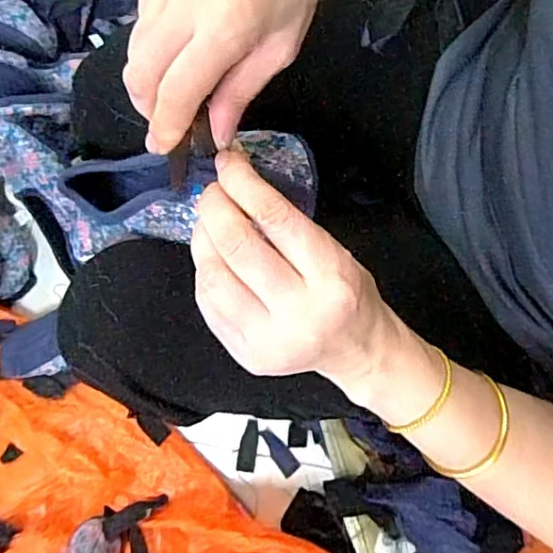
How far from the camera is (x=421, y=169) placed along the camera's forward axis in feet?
1.391

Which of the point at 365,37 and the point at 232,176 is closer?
the point at 232,176

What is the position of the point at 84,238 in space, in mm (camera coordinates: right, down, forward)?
(-147, -34, 430)

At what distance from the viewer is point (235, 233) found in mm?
233

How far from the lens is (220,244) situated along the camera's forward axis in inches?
9.27

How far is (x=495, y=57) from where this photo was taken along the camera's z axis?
35.9 cm

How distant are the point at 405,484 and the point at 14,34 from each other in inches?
28.32

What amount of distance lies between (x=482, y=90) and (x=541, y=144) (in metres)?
0.095

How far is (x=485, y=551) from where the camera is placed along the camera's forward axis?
0.437 m

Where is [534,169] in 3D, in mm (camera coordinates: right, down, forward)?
(146, -63, 305)

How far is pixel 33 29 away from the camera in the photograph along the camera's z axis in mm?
716

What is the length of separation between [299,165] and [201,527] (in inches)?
23.45

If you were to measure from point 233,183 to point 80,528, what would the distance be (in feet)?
2.308

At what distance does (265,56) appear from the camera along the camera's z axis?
0.252m

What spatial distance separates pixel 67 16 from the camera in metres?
0.752

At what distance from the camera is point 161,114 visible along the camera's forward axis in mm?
239

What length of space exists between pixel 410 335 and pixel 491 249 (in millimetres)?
115

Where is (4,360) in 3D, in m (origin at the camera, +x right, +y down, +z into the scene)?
(-0.378, 0.104, 0.819)

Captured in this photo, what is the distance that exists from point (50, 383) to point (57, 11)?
519 millimetres
